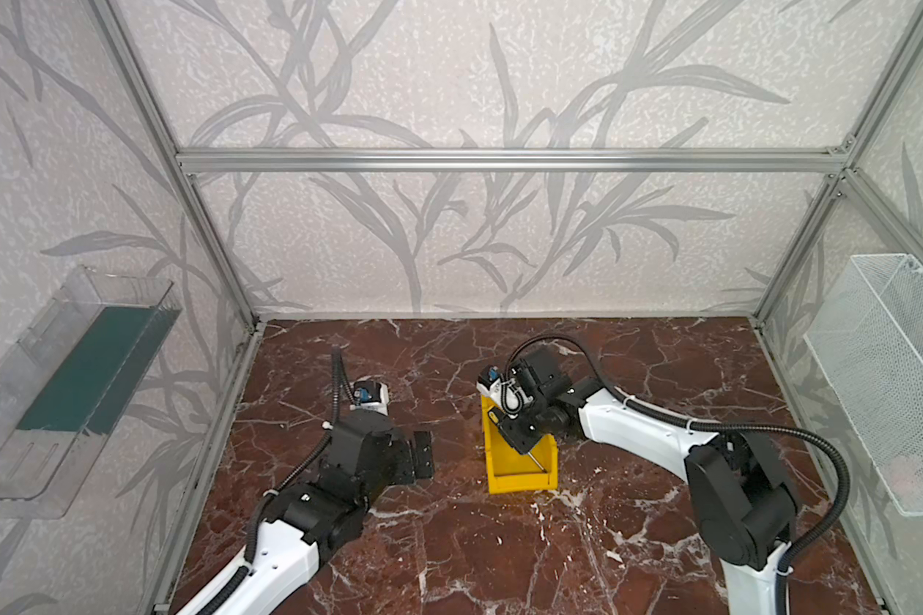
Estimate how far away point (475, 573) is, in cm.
87.1
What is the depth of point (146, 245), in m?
0.911
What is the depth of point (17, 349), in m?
0.661
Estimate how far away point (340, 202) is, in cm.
105.0
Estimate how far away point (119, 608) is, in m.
0.845
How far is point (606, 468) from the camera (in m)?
0.991
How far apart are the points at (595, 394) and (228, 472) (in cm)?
69.4
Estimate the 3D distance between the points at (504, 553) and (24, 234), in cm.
80.1
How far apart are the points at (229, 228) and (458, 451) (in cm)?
64.5
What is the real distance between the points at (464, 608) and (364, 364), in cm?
54.1
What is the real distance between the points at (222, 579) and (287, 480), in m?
0.139
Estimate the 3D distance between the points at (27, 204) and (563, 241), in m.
0.871
